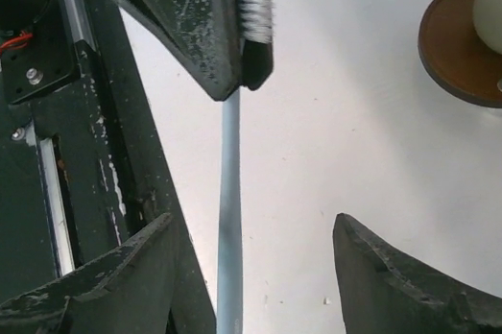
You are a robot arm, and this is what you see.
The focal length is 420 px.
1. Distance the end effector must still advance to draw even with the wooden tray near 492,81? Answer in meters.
0.122 meters.
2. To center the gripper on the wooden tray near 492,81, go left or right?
Right.
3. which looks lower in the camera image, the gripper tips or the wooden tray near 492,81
The gripper tips.
